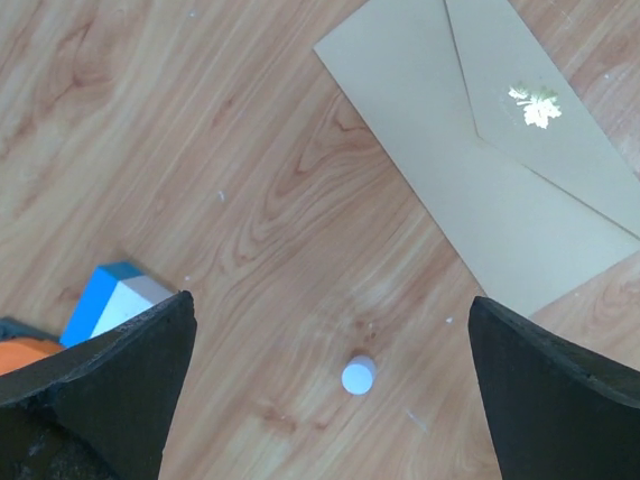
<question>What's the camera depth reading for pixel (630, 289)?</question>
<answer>0.282 meters.</answer>
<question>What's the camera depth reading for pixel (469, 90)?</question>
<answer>0.295 meters.</answer>
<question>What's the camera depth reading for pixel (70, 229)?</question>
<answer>0.369 meters.</answer>
